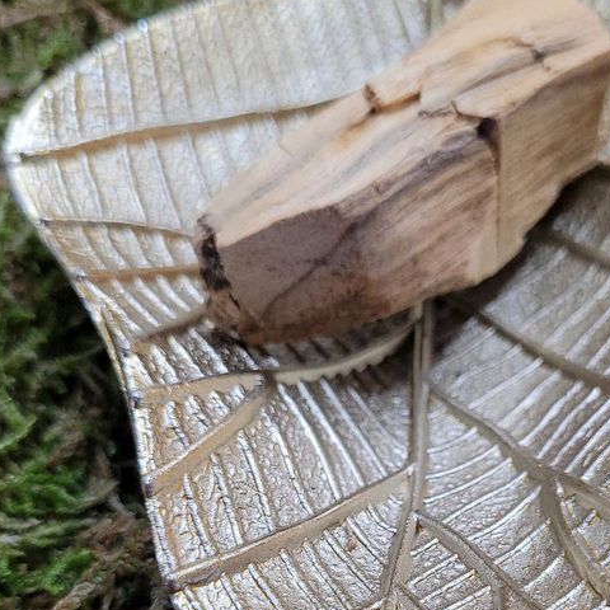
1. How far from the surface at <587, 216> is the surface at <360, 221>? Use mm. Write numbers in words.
Forty-one millimetres
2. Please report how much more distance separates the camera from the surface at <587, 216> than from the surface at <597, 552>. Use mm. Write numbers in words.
Thirty-seven millimetres
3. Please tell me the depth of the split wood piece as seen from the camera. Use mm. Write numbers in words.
One hundred eighty millimetres
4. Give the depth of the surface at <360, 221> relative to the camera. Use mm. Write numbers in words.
One hundred seventy-eight millimetres
